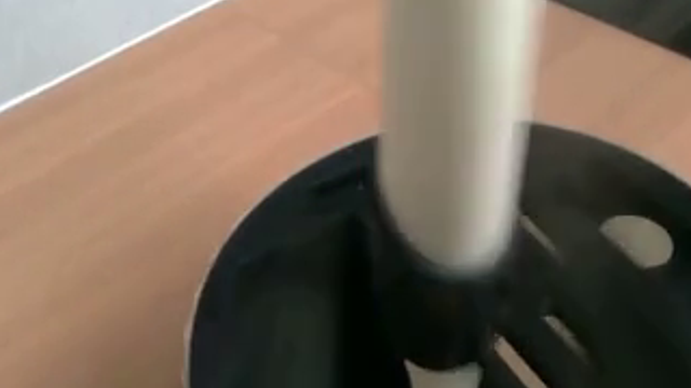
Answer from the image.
depth at the spot at pixel column 143, row 324: 40 centimeters
the spot at pixel column 573, row 54 depth (from camera): 55 centimeters
more distant: the spot at pixel column 335, row 111 or the spot at pixel column 87, row 352: The spot at pixel column 335, row 111
the spot at pixel column 87, row 289 depth value: 42 centimeters
the spot at pixel column 245, row 108 compared to the spot at pixel column 160, row 296, nearer: The spot at pixel column 160, row 296
Distance (the spot at pixel column 335, row 111, the spot at pixel column 573, row 54): 19 centimeters
